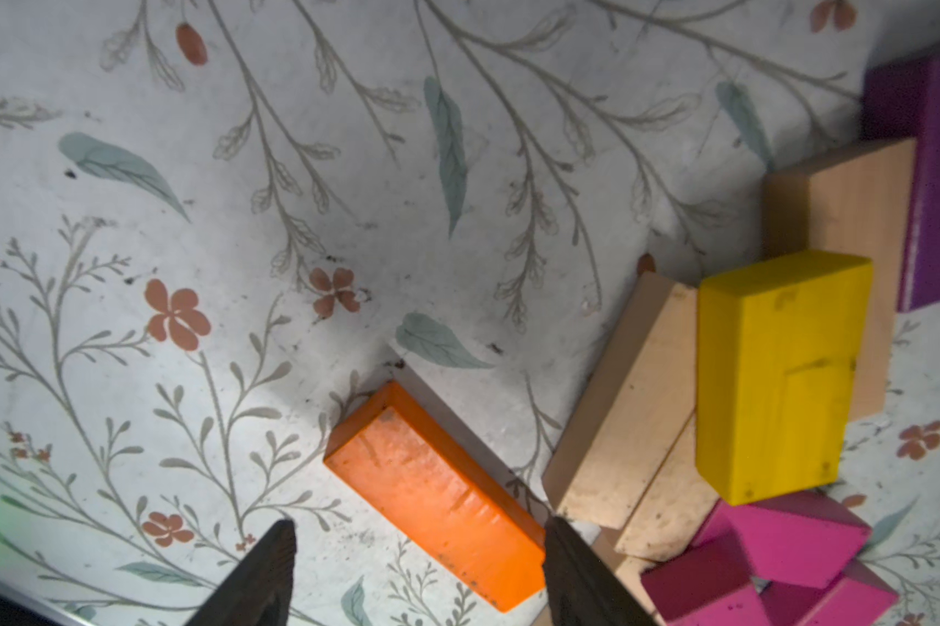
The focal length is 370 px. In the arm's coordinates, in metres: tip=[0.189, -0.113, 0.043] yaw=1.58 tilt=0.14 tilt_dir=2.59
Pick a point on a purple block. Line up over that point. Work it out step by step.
Purple block: pixel (818, 621)
Spot straight below the gripper: (413, 489)
Offset right in the image ≈ 0.153 m
Offset up in the image ≈ -0.068 m
Image right, in the arm's axes = (cos(yaw), sin(yaw)) = (cos(1.58), sin(1.58)) = (-0.009, 1.000)
Image up, in the arm's axes = (-sin(yaw), cos(yaw)) = (-1.000, -0.009)
Move = offset right · image right + offset up · image up = 0.153 · (-0.009, 1.000) + (-0.068) · (-1.000, -0.009) = (0.067, 0.154) m
Goal = tip + move = (0.189, -0.113) + (0.067, 0.154) = (0.256, 0.041) m
Distance to move = √(0.067² + 0.154²) = 0.168 m
Lined up already (within 0.02 m)? 0.168 ≥ 0.02, so no
